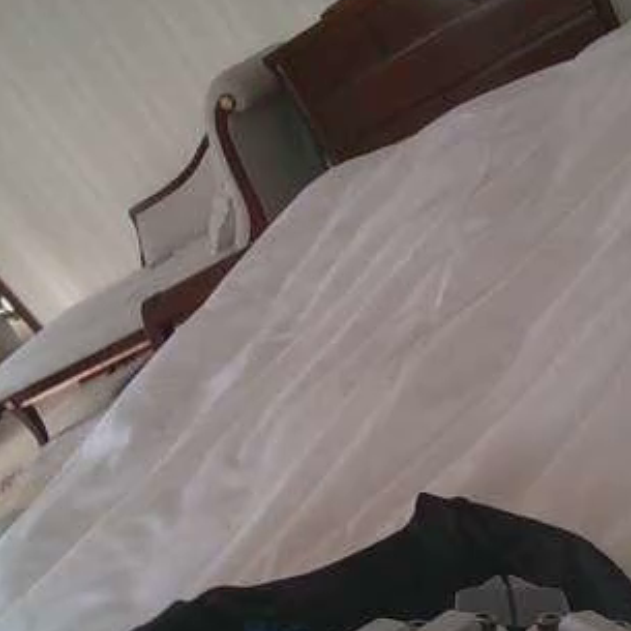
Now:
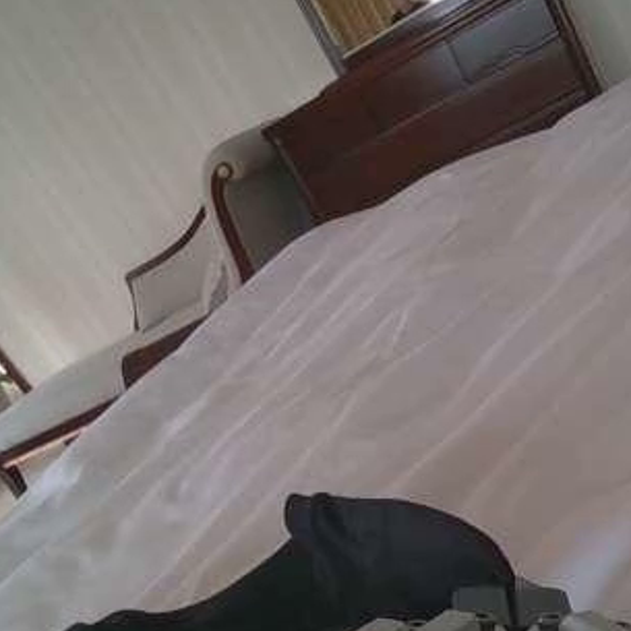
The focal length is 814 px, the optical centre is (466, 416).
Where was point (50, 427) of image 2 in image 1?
[64, 366]
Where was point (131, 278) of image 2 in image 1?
[135, 212]
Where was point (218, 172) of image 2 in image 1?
[221, 104]
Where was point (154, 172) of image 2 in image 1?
[153, 103]
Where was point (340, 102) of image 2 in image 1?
[342, 25]
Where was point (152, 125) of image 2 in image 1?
[148, 53]
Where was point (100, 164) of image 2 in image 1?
[97, 96]
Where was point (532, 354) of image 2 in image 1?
[586, 326]
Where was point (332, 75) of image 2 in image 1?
out of view
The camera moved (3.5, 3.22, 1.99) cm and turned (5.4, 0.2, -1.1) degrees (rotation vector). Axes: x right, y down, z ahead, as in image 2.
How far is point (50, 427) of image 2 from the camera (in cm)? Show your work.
In image 1: (64, 366)
Lens distortion: small
Without the rotation = (64, 366) rotated by (-5.4, -0.2, 1.1) degrees = (61, 435)
Disparity in x = 61 - 50 = 11 px
Pixels from centre = 61 - 466 = -405 px
Depth = (focal length * move right - pixels from centre * move ahead) / disparity = (814 * 3.5 - (-405) * 1.99) / 11 = (2849 - (-805.95)) / 11 = 3654.95 / 11 = 332.3 cm
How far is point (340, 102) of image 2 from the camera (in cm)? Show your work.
In image 1: (342, 25)
Lens distortion: small
Without the rotation = (342, 25) rotated by (-5.4, -0.2, 1.1) degrees = (351, 113)
Disparity in x = 351 - 340 = 11 px
Pixels from centre = 351 - 466 = -115 px
Depth = (focal length * move right - pixels from centre * move ahead) / disparity = (814 * 3.5 - (-115) * 1.99) / 11 = (2849 - (-228.85)) / 11 = 3077.85 / 11 = 279.8 cm
